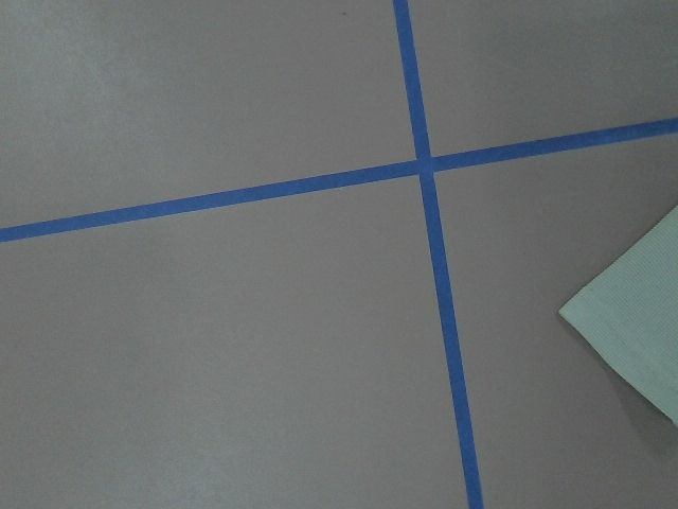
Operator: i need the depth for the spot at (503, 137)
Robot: Its depth is about 0.333m.
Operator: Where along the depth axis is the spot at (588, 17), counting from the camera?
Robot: Maybe 0.327m.
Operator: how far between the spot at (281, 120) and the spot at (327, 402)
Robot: roughly 0.201m
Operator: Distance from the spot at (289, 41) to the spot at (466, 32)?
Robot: Around 0.122m, point to point.
